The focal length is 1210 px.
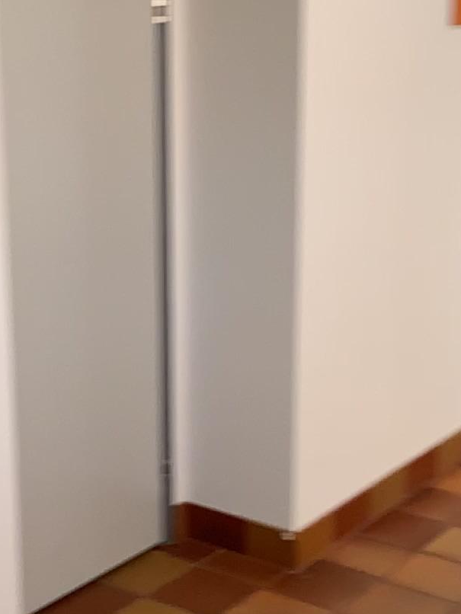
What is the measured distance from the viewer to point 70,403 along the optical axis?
11.0 feet

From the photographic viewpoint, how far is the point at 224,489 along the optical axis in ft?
12.2

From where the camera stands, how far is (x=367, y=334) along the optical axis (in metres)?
3.81

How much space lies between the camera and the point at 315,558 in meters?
3.68

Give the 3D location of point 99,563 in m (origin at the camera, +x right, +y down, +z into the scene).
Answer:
(-0.38, 0.75, 3.54)

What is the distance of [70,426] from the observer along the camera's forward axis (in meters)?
3.36

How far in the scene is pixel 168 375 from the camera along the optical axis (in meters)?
3.74

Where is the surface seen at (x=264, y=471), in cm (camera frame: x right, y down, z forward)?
(10, 50, 364)

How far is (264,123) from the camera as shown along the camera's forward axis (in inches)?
133

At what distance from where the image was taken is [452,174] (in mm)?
4143

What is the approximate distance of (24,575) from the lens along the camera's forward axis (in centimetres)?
331
